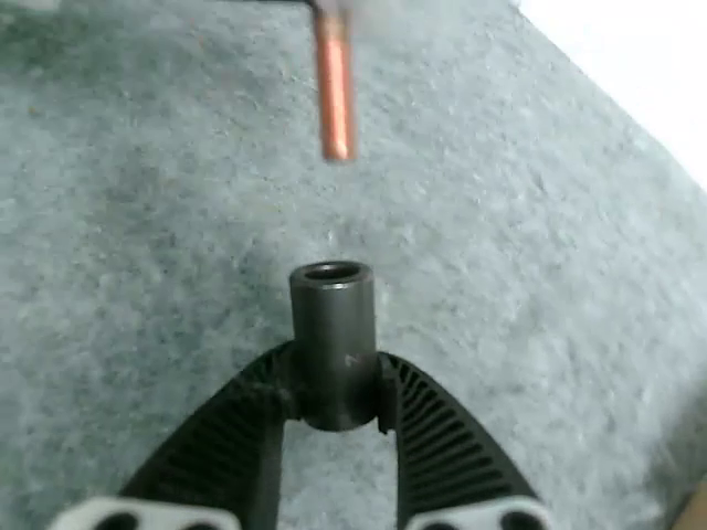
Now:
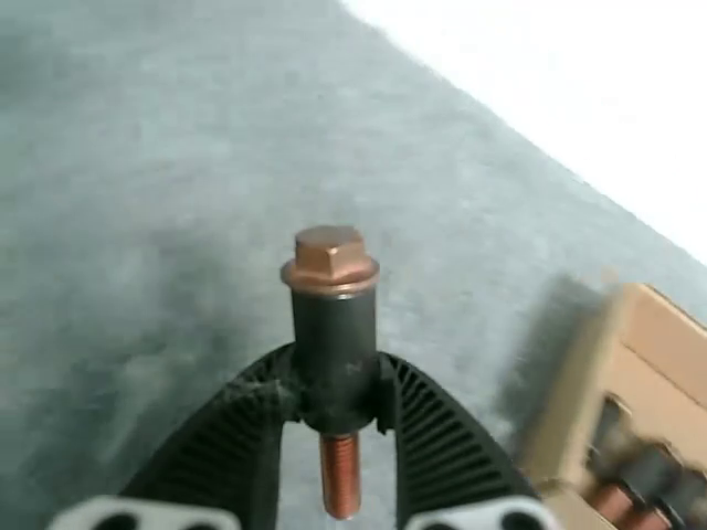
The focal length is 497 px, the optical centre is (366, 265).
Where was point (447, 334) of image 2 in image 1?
[600, 388]
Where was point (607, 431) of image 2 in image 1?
out of view
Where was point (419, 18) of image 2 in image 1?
[616, 48]
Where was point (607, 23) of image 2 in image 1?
out of view
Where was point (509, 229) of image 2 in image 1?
[679, 289]
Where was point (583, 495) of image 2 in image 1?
out of view
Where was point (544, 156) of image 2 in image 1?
out of view
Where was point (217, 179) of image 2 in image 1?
[400, 182]
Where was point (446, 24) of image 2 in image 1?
[645, 59]
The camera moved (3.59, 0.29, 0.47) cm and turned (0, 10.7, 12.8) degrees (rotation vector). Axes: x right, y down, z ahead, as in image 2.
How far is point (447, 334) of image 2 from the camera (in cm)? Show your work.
Match in image 1: (600, 388)
Lens distortion: small
Corrected for the turn = (600, 388) rotated by (0, -10.7, -12.8) degrees = (515, 338)
Parallax in x = 515 - 447 = 68 px
Pixels from centre = 515 - 366 = 149 px
Depth = (focal length * move right - pixels from centre * move ahead) / parallax = (497 * 3.59 - 149 * 0.47) / 68 = (1784.23 - 70.03) / 68 = 1714.2 / 68 = 25.2 cm
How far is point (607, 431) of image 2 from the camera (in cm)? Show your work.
Match in image 1: out of view, so can't triangulate
Estimated depth: about 24.1 cm
